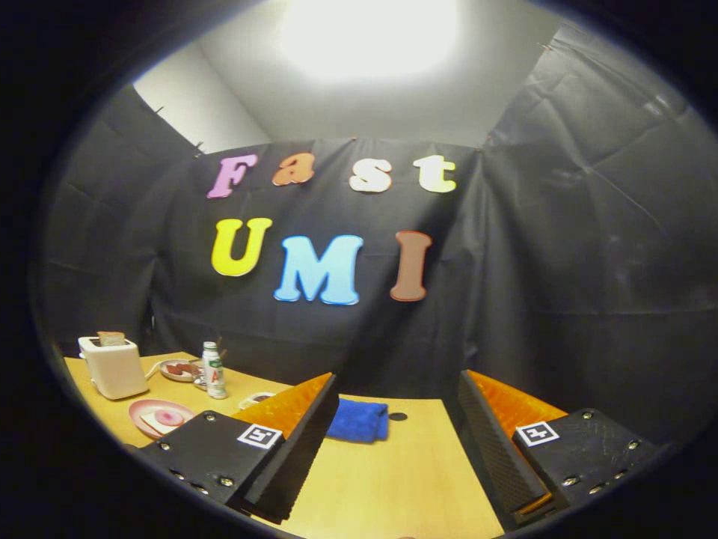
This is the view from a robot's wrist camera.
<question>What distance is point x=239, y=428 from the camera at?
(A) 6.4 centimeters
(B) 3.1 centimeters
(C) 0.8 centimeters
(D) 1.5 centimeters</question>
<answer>(A)</answer>
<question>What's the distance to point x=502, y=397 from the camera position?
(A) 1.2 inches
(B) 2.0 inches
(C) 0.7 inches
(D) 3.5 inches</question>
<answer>(D)</answer>
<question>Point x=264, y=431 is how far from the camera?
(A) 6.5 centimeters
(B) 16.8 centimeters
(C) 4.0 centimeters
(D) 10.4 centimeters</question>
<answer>(A)</answer>
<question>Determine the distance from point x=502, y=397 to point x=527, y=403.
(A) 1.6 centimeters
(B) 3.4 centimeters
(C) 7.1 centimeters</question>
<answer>(A)</answer>
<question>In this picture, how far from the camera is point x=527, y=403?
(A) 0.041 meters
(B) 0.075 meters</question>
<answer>(B)</answer>
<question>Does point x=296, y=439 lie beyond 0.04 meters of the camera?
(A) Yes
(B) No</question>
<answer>(A)</answer>
